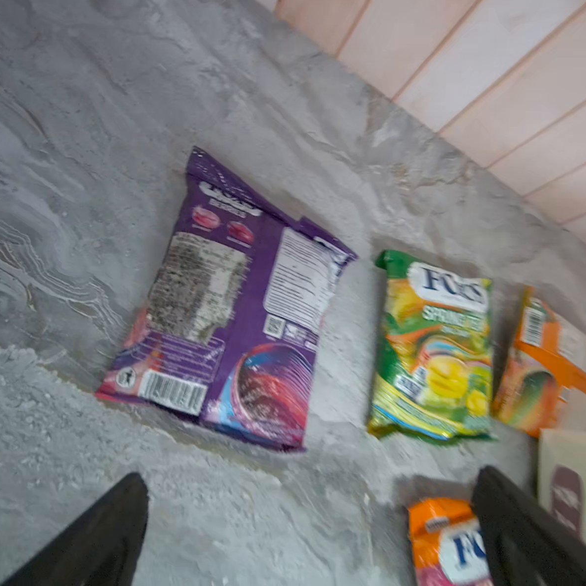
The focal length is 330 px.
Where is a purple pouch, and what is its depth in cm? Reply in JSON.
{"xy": [234, 311], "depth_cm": 20.7}
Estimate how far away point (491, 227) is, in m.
0.372
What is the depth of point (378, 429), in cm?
25.9
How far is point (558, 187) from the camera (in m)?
0.392
